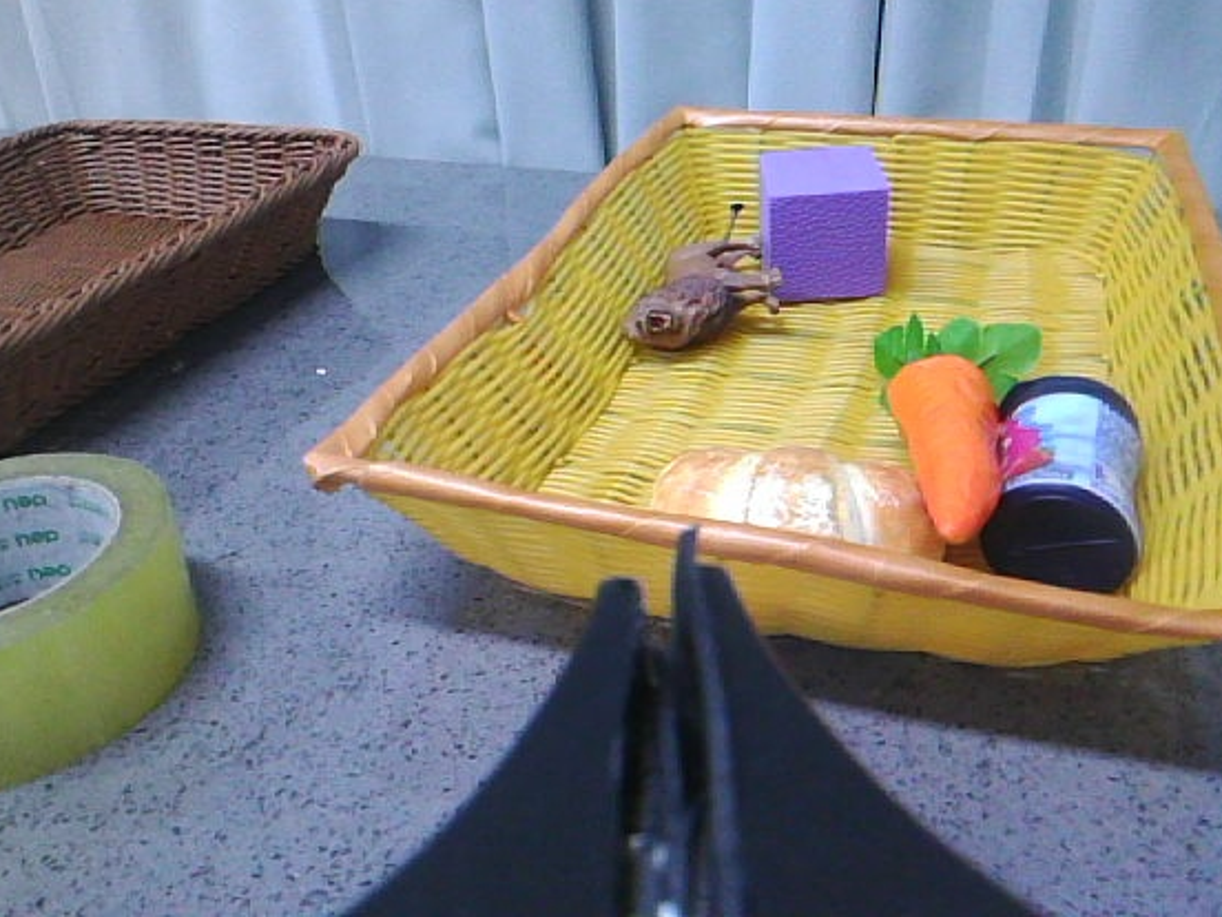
Q1. One person says the brown toy animal is left of the dark jar in the camera view; another says right. Which word did the mistaken person use: left or right?
A1. right

Q2. If I put my fingers on the right side of the brown toy animal, from the camera's view, are they between the brown toy animal and the toy carrot?
A2. yes

Q3. When painting this scene from back to front, would the dark jar be painted before the brown toy animal?
A3. no

Q4. If the arm must grab whichever item is horizontally nearer the left edge of the image, which does it take, the dark jar or the purple cube at <822, 196>?
A4. the purple cube

Q5. If they were exactly equal in size, which would fill more of the frame: the dark jar or the purple cube at <822, 196>?
A5. the dark jar

Q6. Which direction, left or right, would you tug the toy carrot to get it nearer the middle of the image?
A6. left

